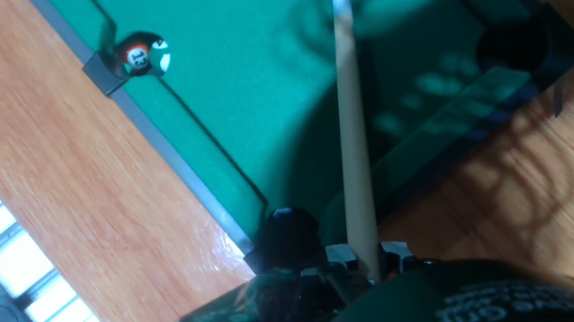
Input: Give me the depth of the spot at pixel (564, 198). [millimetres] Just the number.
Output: 315
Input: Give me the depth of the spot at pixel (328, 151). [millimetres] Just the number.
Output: 264
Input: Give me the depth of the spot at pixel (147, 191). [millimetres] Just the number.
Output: 318
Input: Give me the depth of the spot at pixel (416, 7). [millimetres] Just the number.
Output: 269
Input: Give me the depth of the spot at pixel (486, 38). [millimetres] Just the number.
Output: 266
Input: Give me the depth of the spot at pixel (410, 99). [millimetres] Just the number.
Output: 265
